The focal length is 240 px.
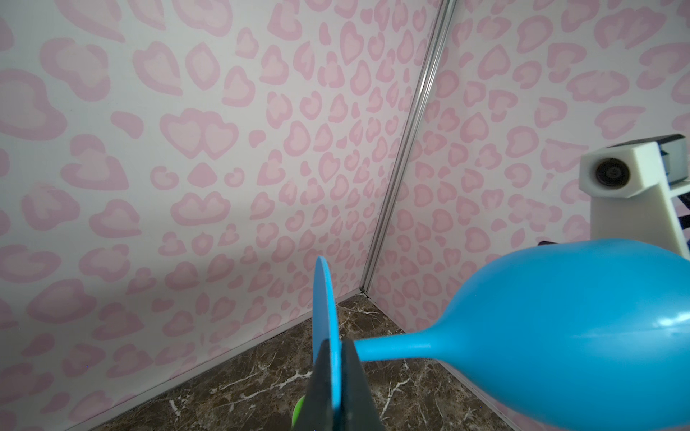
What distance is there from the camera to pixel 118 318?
1.404 ft

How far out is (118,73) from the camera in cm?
32.2

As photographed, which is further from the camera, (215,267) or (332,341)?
(215,267)

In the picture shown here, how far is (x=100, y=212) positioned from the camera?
1.179 feet

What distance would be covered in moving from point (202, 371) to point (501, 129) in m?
0.923

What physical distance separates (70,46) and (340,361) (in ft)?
1.467

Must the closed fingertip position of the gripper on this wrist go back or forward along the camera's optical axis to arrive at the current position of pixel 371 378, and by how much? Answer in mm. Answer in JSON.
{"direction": "back", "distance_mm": 23}

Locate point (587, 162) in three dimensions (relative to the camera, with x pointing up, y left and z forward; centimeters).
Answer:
(3.8, -19.1, 18.4)

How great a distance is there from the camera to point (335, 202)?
701 millimetres

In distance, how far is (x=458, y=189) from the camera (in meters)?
0.717

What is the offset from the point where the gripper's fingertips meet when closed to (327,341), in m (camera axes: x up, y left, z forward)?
(0.009, 0.003, -0.011)

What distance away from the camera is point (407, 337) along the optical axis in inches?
3.88

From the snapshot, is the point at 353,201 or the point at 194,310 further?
the point at 353,201

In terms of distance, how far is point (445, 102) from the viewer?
2.332 ft

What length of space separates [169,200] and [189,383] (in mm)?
387

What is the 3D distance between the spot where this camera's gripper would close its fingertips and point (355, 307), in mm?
806

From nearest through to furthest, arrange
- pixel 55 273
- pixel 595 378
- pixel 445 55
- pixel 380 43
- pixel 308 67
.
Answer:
1. pixel 595 378
2. pixel 55 273
3. pixel 308 67
4. pixel 380 43
5. pixel 445 55

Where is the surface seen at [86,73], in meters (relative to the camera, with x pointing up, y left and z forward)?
(0.167, 0.316, 0.303)

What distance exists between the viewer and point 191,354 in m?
0.557

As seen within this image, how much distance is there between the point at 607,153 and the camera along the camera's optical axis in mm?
170

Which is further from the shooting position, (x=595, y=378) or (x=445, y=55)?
(x=445, y=55)

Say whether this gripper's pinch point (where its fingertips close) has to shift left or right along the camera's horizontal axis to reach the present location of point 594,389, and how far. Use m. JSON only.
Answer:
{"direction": "right", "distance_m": 0.086}

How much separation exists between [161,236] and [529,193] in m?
0.814

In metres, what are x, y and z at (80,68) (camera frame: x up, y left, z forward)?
(0.171, 0.318, 0.298)

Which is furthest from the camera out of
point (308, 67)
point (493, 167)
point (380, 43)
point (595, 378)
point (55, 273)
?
point (493, 167)

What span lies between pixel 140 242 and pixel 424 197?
0.738 m

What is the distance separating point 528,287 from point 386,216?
0.784 m
